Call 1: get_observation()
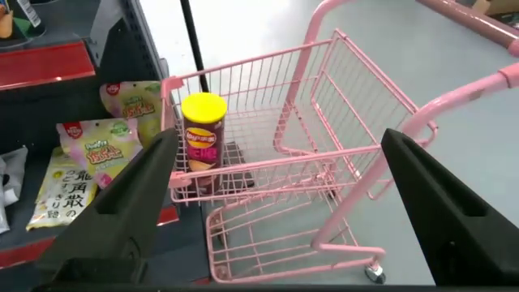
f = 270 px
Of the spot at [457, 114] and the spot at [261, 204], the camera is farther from the spot at [457, 114].
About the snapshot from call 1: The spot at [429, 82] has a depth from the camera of 2.00 m.
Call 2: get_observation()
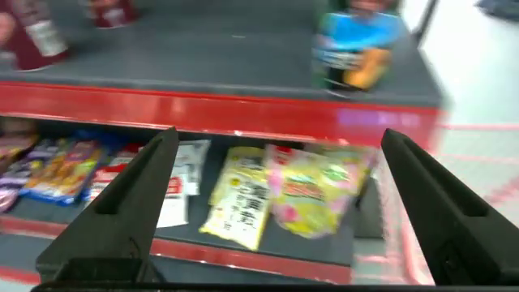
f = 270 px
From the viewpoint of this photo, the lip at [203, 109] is 0.26 m away.
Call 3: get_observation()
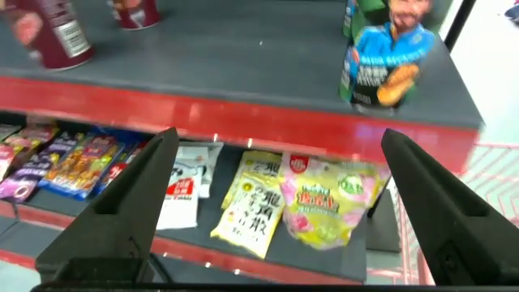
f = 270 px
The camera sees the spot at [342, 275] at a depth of 0.53 m.
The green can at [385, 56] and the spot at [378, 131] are 0.06 m apart.
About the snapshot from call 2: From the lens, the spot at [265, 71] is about 0.28 m away.
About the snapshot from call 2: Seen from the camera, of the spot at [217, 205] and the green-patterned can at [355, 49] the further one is the spot at [217, 205].
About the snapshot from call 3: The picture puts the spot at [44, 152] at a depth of 0.79 m.
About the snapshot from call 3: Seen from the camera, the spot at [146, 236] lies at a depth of 0.09 m.
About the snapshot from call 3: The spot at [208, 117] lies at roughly 0.26 m from the camera.
